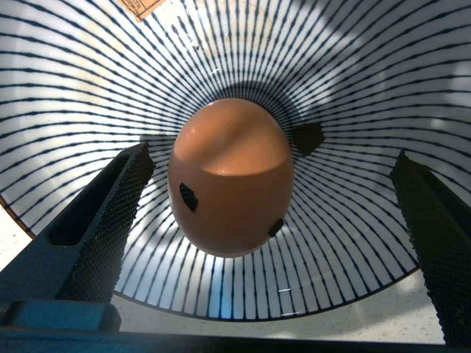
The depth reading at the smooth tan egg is 95 mm.
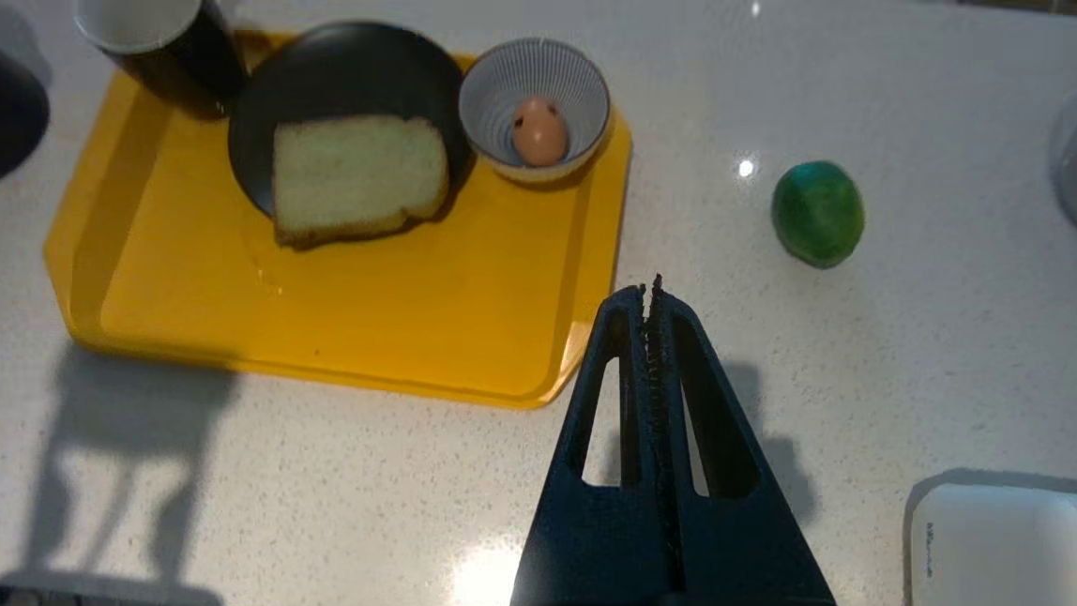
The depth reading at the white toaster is 304 mm.
